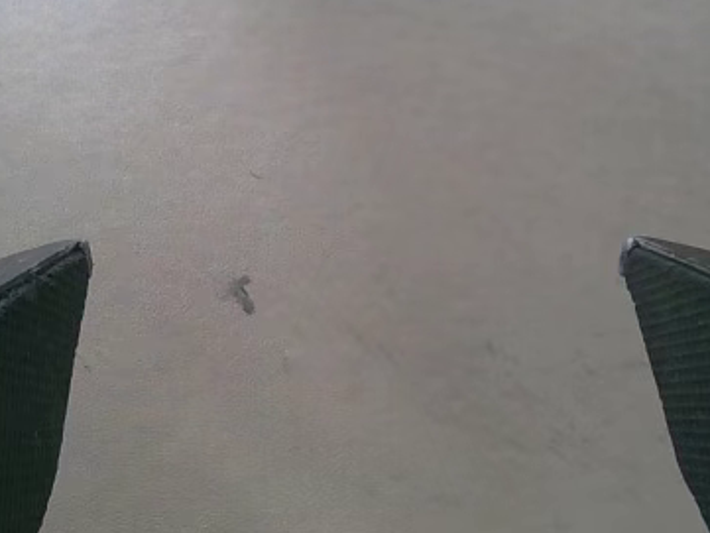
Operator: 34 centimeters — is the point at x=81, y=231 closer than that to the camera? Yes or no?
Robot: yes
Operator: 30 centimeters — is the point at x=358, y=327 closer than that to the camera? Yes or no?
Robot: yes
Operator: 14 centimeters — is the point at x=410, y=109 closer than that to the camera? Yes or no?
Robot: no
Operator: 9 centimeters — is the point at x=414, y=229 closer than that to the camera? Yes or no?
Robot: no
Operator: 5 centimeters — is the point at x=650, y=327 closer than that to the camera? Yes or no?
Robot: no
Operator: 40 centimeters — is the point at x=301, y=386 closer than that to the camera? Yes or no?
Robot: yes
